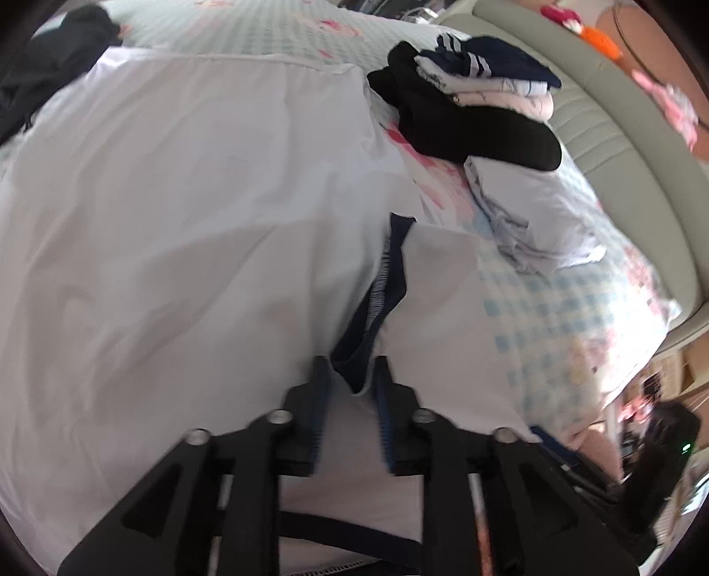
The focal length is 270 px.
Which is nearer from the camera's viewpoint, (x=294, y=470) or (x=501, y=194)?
(x=294, y=470)

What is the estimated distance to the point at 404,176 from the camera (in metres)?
0.189

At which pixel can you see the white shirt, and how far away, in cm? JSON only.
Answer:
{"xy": [186, 231], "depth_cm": 11.7}

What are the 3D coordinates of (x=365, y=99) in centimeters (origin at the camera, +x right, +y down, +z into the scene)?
(1.8, -20.3, 23.0)

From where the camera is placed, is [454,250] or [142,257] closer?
[142,257]

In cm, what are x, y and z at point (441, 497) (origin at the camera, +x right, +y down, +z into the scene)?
(2.1, 4.5, 4.6)

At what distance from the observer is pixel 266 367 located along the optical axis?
10.8 cm

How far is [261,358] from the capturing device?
0.355 ft

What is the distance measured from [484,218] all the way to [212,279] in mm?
272

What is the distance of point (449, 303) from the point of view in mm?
158

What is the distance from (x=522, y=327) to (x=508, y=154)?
0.782ft

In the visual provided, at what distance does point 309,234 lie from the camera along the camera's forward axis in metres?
0.142

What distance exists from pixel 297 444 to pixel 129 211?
141 mm

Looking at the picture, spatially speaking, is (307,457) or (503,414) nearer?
(307,457)

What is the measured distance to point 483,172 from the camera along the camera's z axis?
26.5 cm

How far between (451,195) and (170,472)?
0.296 m

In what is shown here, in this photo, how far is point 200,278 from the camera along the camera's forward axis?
0.362 feet

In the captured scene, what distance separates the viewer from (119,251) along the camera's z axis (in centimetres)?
9.8
